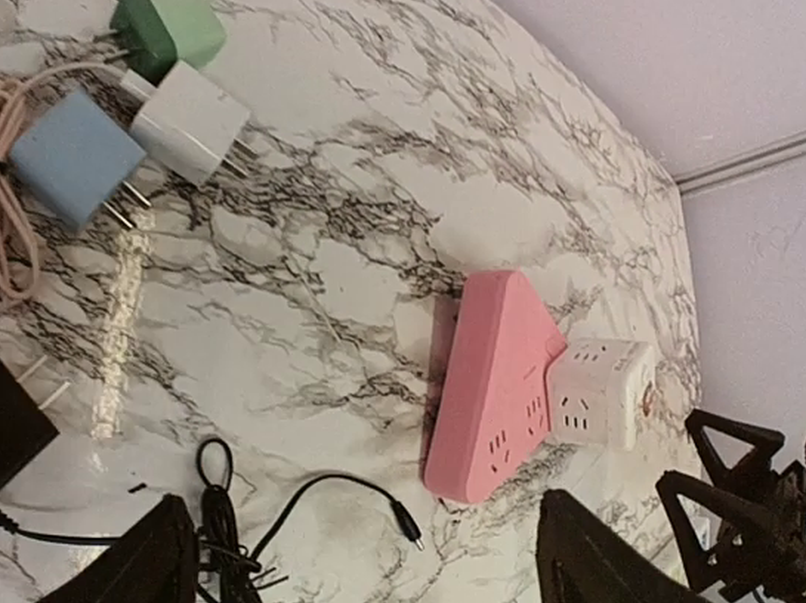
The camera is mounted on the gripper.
Should the gripper go up or down in the frame to retreat from the blue charger at (74,157)? down
From where the camera sits, is the blue charger at (74,157) farther or closer than the pink block at (491,424)? closer
Which side of the image would the green charger at (166,25) move toward on its way to the pink block at (491,424), the left or the right? right
Would a rightward motion of the gripper carry it toward the blue charger at (74,157)? Yes or no? no
For the pink block at (491,424) to reach the blue charger at (74,157), which vertical direction in the image does it need to move? up
Which is it in the photo: is the blue charger at (74,157) up or down from the green charger at (166,25)? down
